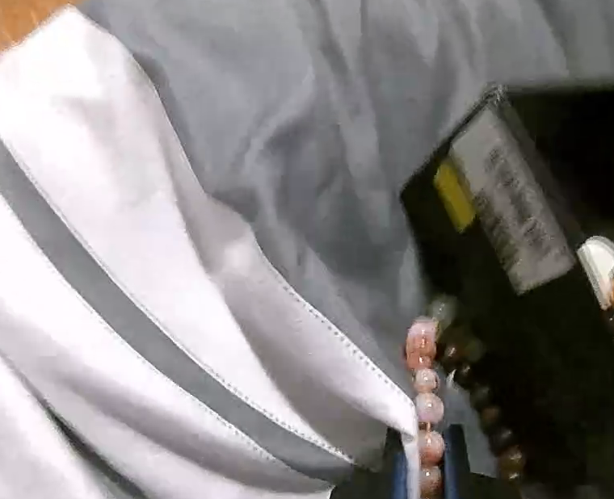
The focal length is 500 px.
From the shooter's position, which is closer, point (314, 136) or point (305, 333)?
point (305, 333)

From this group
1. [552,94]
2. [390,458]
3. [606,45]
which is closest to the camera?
[390,458]

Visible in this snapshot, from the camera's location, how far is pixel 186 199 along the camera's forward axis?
0.117 m

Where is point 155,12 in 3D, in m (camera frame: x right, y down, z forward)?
(-0.053, -0.078, 0.147)

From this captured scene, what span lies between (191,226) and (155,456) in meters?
0.052

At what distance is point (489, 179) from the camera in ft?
0.410

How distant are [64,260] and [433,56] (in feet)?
0.468

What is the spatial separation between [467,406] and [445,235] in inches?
2.12

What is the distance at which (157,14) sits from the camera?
5.78 inches

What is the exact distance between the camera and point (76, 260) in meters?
0.112

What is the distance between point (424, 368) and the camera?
0.140 metres

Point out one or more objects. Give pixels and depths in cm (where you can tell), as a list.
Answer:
- black jewelry box [512, 223]: 12.1 cm
- pink bead bracelet [426, 409]
- white sheet [107, 304]: 10.8 cm
- gray duvet [309, 52]: 15.5 cm

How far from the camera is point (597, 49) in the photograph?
0.205m

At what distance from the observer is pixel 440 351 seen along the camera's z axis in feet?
0.482

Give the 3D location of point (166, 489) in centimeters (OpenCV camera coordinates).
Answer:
(-3.4, 5.2, 10.1)

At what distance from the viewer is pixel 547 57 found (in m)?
0.198

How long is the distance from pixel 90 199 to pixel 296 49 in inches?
3.09

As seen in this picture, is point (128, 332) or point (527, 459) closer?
point (128, 332)
